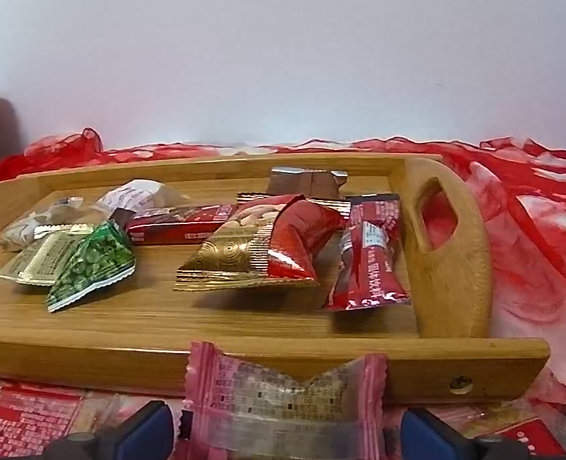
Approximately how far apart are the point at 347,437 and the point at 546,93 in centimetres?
62.1

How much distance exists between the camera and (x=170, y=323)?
0.211m

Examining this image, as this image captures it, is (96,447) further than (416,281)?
No

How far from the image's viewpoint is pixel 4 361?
18.1 cm

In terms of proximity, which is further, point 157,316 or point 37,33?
point 37,33

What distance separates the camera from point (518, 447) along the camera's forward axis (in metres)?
0.082

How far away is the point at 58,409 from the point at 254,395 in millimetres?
86

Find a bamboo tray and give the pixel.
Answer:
(175, 334)

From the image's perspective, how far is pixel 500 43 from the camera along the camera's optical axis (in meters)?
0.578

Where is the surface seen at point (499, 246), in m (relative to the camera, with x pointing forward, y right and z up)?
(0.267, 0.125, -0.007)

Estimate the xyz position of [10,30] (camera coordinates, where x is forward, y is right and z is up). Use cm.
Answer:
(68.3, -44.3, 34.1)

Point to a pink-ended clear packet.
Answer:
[288,420]

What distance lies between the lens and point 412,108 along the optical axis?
0.636m

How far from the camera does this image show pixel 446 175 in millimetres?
283

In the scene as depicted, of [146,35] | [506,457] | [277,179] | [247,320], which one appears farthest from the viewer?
[146,35]

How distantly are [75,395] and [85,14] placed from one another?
66.1 cm

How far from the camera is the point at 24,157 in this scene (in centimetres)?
69.6

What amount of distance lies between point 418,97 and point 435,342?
0.534m

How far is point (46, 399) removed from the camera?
16.8 centimetres
